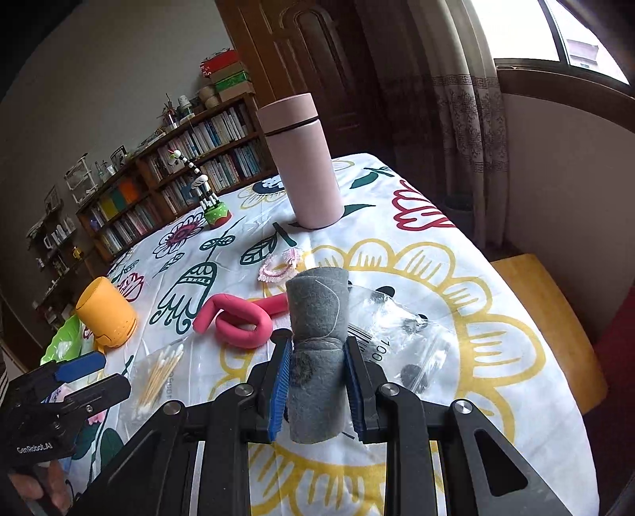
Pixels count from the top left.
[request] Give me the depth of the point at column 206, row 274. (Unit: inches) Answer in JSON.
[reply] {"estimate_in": 11.6}
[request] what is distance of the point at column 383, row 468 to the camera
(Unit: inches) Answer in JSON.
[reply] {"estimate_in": 3.9}
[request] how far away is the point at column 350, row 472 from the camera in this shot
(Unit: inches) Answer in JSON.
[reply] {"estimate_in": 4.1}
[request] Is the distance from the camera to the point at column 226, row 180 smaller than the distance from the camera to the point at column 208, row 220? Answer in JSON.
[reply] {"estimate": false}
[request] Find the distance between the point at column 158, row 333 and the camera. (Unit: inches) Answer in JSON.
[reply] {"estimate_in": 9.4}
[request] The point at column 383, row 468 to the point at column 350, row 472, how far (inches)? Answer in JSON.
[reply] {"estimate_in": 0.7}
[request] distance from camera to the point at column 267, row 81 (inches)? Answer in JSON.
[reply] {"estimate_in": 44.5}
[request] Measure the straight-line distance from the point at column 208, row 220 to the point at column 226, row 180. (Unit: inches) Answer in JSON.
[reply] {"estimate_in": 45.9}
